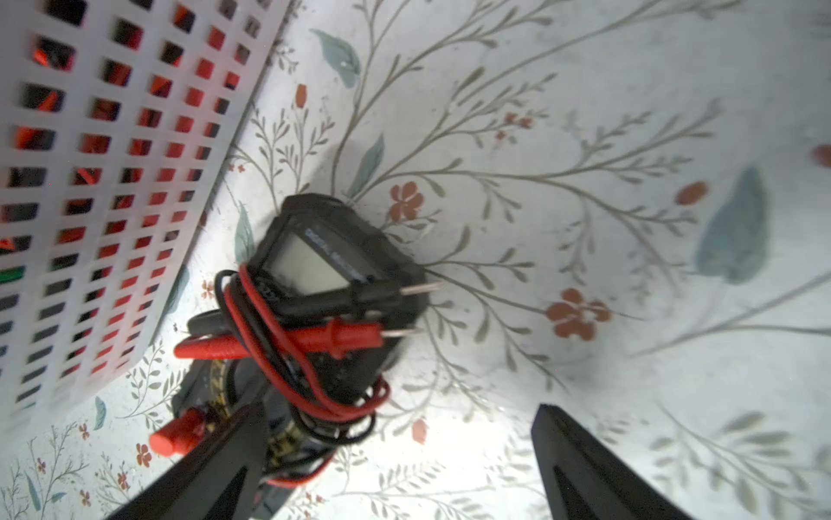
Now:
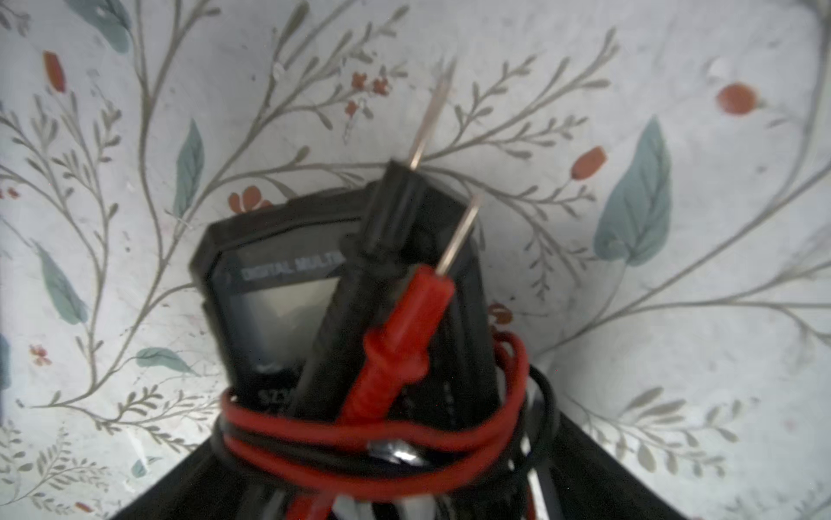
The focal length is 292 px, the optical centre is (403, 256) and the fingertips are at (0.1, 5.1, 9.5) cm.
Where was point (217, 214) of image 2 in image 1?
[379, 199]
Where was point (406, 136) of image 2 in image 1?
[539, 158]
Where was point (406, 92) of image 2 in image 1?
[545, 128]
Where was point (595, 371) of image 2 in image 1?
[691, 383]
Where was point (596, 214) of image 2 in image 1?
[697, 235]
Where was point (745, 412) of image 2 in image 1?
out of view
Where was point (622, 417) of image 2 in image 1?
[719, 440]
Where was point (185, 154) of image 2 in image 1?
[369, 155]
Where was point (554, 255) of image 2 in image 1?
[655, 265]
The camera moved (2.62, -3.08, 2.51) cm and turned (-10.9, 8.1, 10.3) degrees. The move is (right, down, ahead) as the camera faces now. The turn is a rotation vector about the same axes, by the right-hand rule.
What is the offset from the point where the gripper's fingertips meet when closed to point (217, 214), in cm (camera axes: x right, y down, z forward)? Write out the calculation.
In image 1: (379, 199)
Lens distortion: small
Without the rotation = (379, 199) rotated by (10.9, -8.1, -10.3) degrees = (318, 146)
Shift in x = 318 - 217 = 101 px
Pixels from centre = 318 - 403 = -85 px
Depth = (focal length × move right - pixels from centre × move ahead) / shift = (292 × 2.62 - (-85) × 2.51) / 101 = (765.04 - (-213.35)) / 101 = 978.39 / 101 = 9.7 cm
Right of the camera = (x - centre x) × depth / focal length = (217 - 403) × 9.7 / 292 = -6.2 cm
Down from the camera = (y - centre y) × depth / focal length = (214 - 256) × 9.7 / 292 = -1.4 cm
Offset = (right, down, depth) - fingertips = (-6.2, -1.4, 9.7) - (0.1, 5.1, 9.5) = (-6.3, -6.5, 0.2) cm
Between the fingers? no
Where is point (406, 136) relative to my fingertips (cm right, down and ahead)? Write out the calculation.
In image 1: (539, 158)
Lens distortion: small
Without the rotation = (539, 158) rotated by (10.9, -8.1, -10.3) degrees = (477, 78)
Shift in x = 477 - 406 = 71 px
Pixels from centre = 477 - 403 = 74 px
Depth = (focal length × move right - pixels from centre × move ahead) / shift = (292 × 2.62 - 74 × 2.51) / 71 = (765.04 - 185.74) / 71 = 579.3 / 71 = 8.2 cm
Right of the camera ≈ 0.1 cm
Down from the camera ≈ -3.1 cm
Offset = (right, down, depth) - fingertips = (0.1, -3.1, 8.2) - (0.1, 5.1, 9.5) = (0.0, -8.2, -1.3) cm
Between the fingers? no
